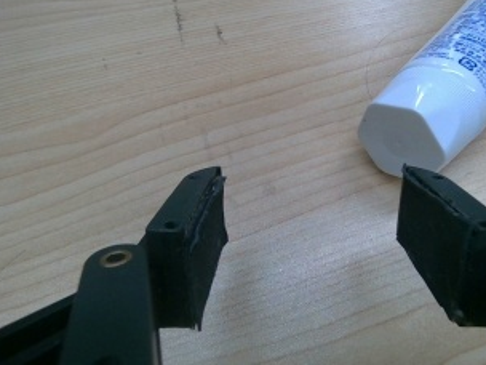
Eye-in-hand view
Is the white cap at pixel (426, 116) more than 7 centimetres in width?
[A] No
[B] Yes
[A]
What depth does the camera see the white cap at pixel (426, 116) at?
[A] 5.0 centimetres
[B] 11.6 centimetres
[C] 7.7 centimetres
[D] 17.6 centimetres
[B]
